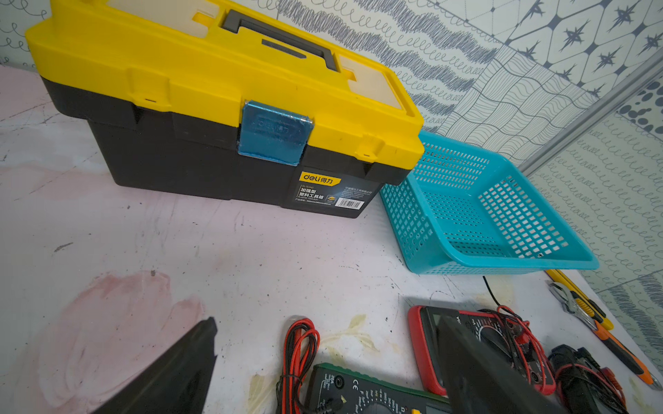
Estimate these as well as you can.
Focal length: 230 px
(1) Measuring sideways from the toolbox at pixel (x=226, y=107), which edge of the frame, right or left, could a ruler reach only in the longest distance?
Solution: right
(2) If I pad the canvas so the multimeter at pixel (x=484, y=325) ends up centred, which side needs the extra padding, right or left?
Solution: right
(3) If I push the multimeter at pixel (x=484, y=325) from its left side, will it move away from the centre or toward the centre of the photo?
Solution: away from the centre
